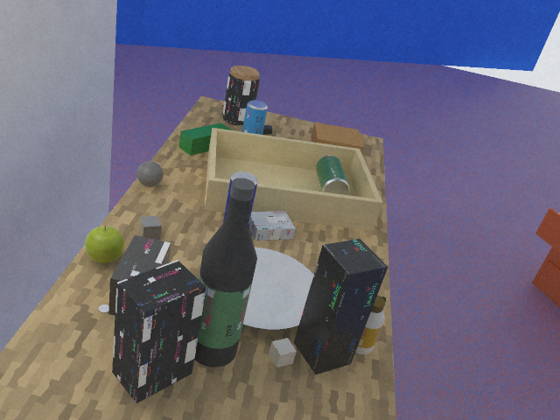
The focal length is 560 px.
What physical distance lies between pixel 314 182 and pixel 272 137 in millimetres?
153

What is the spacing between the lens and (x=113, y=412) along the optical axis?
0.739 m

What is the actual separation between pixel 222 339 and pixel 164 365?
95 mm

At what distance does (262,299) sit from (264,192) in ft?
0.912

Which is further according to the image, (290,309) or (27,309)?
(27,309)

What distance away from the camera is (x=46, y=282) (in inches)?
63.40

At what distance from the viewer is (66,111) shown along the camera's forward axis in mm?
1470

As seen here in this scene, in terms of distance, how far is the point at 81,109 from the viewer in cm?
156.3

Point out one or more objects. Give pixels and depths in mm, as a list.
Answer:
- block (198, 138): 1375 mm
- bottle (227, 280): 748 mm
- cube (282, 353): 851 mm
- box (271, 226): 1140 mm

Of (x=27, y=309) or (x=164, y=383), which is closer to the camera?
(x=164, y=383)

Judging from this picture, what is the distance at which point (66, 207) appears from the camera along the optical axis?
1.626 meters

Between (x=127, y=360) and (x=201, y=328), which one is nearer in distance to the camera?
(x=127, y=360)

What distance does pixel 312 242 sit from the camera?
117.0 cm

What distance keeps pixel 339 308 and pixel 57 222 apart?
42.36 inches

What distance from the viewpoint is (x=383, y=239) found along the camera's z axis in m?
1.236

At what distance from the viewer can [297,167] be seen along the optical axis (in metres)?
1.437

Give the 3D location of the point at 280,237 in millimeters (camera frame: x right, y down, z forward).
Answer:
(1, 57, 1152)

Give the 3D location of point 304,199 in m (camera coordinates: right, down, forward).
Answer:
(0.052, -0.023, 1.197)
